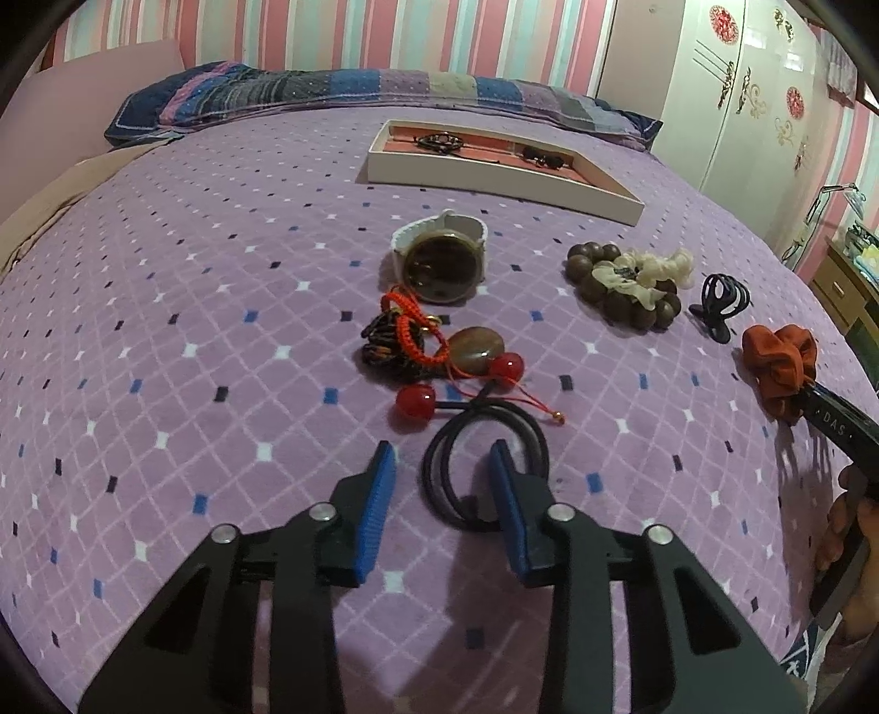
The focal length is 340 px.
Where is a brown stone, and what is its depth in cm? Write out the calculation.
Pixel: (477, 346)
Endpoints: (449, 353), (505, 349)
Span in pixels = sqrt((505 - 449)^2 + (353 - 349)^2) = 56 px
True span ≈ 2.6 cm
Depth = focal length * true span / span in pixels = 340 * 2.6 / 56 = 15.8 cm
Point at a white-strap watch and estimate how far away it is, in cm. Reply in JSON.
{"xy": [440, 261], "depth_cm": 17.3}
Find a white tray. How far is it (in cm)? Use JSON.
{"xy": [494, 179], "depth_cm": 31.5}
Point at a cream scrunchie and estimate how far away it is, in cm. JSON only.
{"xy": [653, 269], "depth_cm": 17.2}
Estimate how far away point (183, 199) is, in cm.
28.1
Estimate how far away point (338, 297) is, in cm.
17.7
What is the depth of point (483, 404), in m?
0.135
